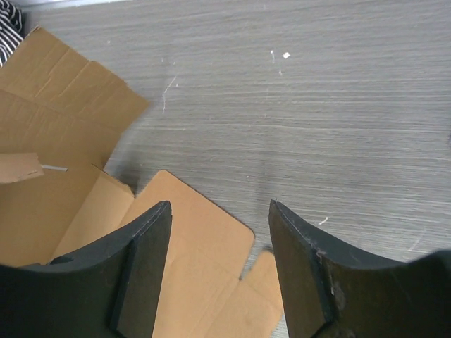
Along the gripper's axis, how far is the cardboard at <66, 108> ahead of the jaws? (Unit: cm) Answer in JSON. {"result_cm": 14.6}
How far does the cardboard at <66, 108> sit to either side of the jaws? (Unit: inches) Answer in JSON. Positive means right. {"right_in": -6.1}
